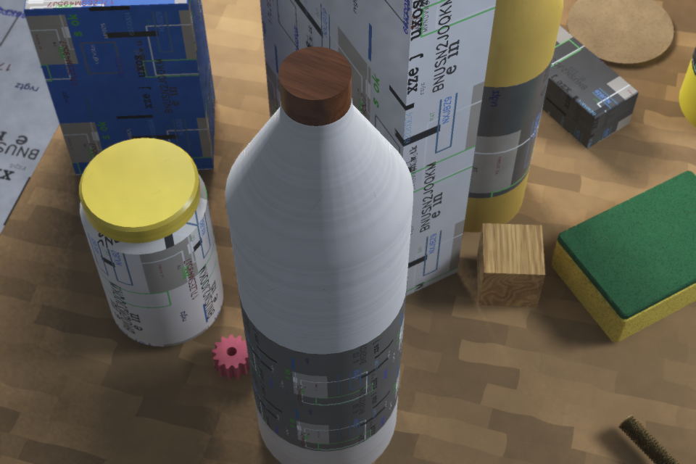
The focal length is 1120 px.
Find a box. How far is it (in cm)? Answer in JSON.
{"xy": [126, 73], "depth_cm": 74.0}
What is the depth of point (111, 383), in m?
0.725
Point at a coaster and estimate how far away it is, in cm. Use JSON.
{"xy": [621, 30], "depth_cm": 90.6}
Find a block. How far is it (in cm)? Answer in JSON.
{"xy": [510, 264], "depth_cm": 73.1}
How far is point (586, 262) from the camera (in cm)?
73.6
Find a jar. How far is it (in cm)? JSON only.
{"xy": [152, 241], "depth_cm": 64.4}
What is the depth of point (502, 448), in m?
0.699
